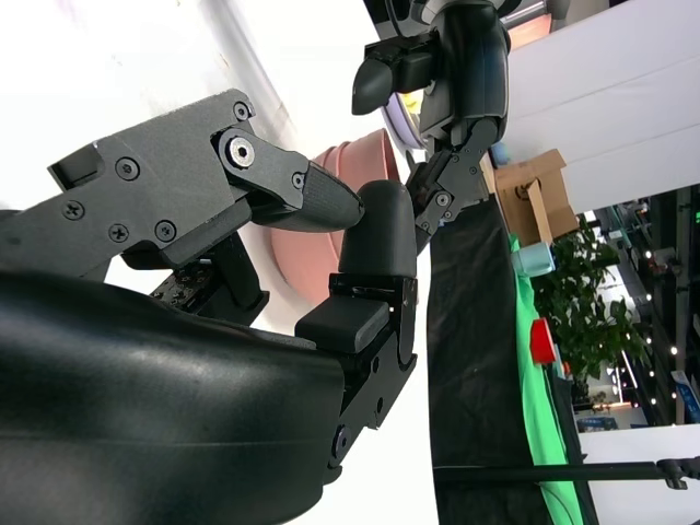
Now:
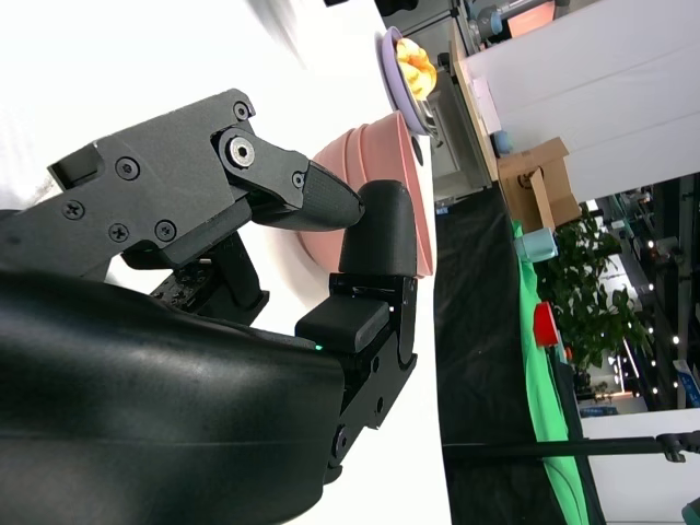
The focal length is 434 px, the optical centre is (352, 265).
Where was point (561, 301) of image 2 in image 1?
[559, 311]
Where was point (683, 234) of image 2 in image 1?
[680, 245]
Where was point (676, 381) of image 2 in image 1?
[674, 391]
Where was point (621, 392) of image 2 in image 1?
[620, 402]
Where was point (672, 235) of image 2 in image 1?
[669, 246]
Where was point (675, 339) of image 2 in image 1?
[673, 350]
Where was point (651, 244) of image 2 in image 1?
[648, 254]
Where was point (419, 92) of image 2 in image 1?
[413, 105]
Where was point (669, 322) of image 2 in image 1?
[667, 332]
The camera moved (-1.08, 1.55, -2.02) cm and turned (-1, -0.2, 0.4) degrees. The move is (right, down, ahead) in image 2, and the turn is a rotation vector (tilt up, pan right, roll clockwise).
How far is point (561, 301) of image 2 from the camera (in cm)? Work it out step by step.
Match in image 1: (559, 311)
Lens distortion: small
With the camera's turn undone = (559, 311) rotated by (1, 0.2, -0.4) degrees = (561, 302)
Disparity in y = 302 - 301 = 1 px, too small to triangulate
Estimated depth ≈ 329.6 cm
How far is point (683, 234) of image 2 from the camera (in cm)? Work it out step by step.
Match in image 1: (680, 245)
Lens distortion: small
With the camera's turn undone = (680, 245) rotated by (1, 0.2, -0.4) degrees = (683, 235)
Disparity in y = 235 - 234 = 1 px, too small to triangulate
Estimated depth ≈ 426.6 cm
